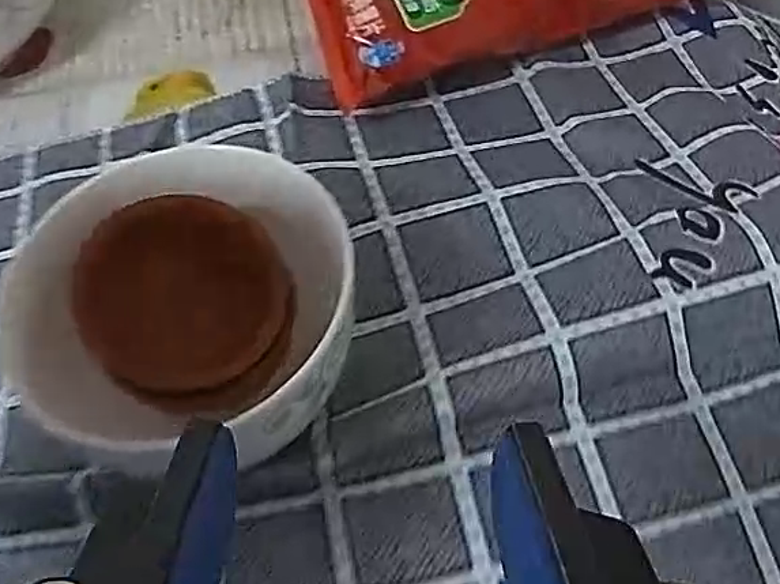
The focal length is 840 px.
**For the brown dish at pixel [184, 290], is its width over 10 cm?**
nope

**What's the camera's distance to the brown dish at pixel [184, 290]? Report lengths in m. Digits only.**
0.274

